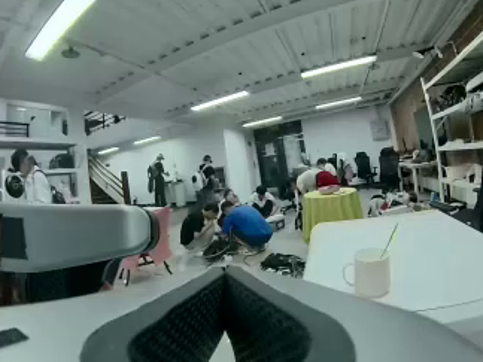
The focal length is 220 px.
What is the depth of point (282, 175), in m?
5.776
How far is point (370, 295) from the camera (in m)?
0.447
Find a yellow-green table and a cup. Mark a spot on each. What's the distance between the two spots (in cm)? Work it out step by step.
Yellow-green table: pixel (331, 206), depth ≈ 224.4 cm
Cup: pixel (368, 271), depth ≈ 44.4 cm
Difference in the image plane ≈ 83.5 cm
Depth difference = 224.4 − 44.4 = 180.0 cm
Total distance = √(difference in the image plane² + depth difference²) = √(83.5² + 180.0²) = 198.4 cm
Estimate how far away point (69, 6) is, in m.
1.405
